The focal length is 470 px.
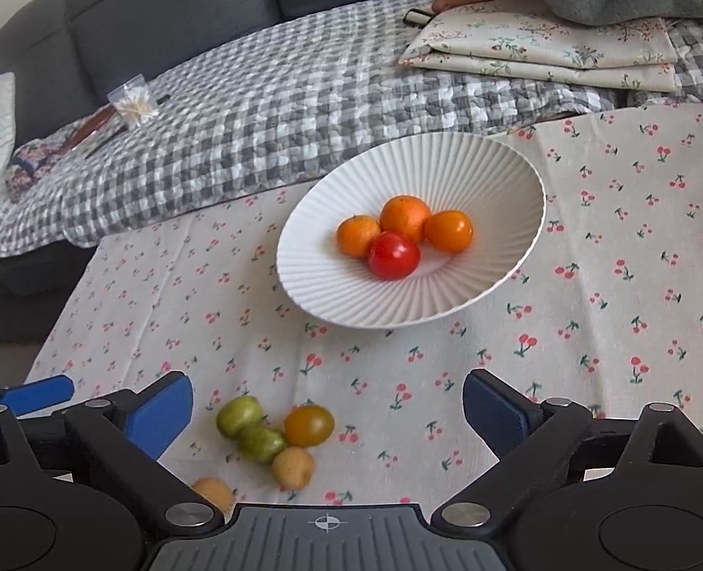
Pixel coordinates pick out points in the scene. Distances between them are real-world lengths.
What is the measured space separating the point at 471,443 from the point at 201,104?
593 mm

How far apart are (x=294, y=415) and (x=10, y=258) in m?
0.773

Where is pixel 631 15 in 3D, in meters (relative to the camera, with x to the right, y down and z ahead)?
(0.304, -0.282, 0.377)

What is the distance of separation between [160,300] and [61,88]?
3.320 ft

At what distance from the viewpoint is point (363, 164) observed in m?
0.430

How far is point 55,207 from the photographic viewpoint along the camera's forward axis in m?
0.670

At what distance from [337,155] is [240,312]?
0.196 m

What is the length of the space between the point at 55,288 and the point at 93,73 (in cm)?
63.7

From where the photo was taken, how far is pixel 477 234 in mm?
351

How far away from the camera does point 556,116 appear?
402 mm

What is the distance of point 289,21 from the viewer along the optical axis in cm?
88.4

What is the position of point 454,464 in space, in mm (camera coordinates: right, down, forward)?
(60, 104, 257)

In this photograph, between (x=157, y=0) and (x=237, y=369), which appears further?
(x=157, y=0)

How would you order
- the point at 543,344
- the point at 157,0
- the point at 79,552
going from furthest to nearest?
the point at 157,0 > the point at 543,344 > the point at 79,552

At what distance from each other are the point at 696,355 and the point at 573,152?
8.49 inches

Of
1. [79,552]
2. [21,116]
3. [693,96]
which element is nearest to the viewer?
[79,552]

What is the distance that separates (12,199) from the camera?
87.0 cm

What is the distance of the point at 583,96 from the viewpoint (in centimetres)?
38.9

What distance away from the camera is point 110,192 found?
1.981 ft

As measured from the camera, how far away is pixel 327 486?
27.6cm

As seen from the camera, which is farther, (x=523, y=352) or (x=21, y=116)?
(x=21, y=116)

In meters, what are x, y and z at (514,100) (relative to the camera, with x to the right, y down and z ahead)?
(0.163, -0.180, 0.421)

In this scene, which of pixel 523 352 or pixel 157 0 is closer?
pixel 523 352
